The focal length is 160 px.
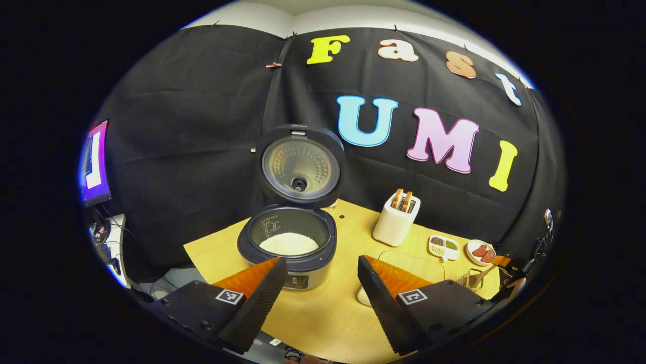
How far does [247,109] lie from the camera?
85.3 cm

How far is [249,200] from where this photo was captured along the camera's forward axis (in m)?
1.068

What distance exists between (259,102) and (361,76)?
693mm

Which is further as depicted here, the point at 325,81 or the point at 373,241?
the point at 325,81

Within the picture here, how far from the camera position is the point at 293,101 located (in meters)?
0.888

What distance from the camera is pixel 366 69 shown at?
654 millimetres

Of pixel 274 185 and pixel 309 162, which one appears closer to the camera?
pixel 309 162

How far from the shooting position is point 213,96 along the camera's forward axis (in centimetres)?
61.6

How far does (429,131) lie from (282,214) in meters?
0.773

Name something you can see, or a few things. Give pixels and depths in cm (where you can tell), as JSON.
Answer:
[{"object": "lit screen", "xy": [95, 162]}, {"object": "open rice cooker", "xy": [292, 242], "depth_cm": 43.9}, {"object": "small wooden desk", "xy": [328, 313]}]

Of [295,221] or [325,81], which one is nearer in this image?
[295,221]

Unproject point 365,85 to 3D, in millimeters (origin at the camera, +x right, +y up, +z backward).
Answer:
(221, 613, -696)

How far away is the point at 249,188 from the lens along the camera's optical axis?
104.6cm

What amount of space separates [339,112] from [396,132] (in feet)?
1.089

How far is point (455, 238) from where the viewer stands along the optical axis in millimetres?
549

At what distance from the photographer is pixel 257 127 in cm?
97.2

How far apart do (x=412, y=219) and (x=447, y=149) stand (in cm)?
47.7

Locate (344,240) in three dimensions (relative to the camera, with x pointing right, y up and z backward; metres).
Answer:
(0.075, -0.228, -0.550)
